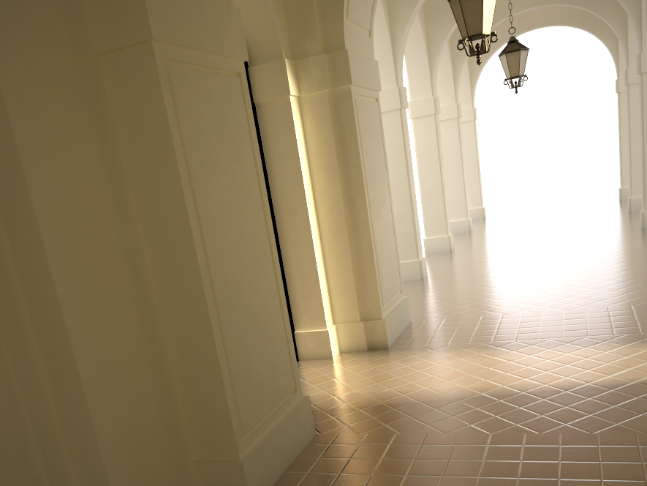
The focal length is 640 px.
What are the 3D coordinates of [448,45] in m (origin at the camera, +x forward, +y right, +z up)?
(20.52, 3.71, 5.74)

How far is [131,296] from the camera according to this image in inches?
186

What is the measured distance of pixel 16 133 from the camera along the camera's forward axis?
13.0 ft

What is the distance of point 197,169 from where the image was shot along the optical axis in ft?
16.3

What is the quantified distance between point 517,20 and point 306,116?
17.2m

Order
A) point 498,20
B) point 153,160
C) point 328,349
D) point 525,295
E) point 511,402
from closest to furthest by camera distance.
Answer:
point 153,160 < point 511,402 < point 328,349 < point 525,295 < point 498,20

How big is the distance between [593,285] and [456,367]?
4.41 metres

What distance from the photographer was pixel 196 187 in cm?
494

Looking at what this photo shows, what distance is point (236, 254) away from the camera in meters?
5.38

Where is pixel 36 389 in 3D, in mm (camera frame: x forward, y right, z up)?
(4115, -1910, -960)

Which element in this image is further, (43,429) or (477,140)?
(477,140)

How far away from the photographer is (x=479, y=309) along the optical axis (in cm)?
1062

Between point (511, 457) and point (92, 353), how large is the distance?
3446 mm

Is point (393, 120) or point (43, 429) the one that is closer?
point (43, 429)

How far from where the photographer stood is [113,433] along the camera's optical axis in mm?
4298

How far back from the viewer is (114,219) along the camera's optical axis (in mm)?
4687

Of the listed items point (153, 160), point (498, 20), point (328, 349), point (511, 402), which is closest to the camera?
point (153, 160)

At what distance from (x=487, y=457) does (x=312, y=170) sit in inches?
196

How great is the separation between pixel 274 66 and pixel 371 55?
1854mm

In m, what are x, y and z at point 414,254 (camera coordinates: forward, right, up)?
(14.20, 1.98, -0.26)

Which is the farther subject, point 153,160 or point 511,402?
point 511,402

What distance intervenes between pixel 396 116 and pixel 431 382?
778 centimetres

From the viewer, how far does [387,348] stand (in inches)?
359
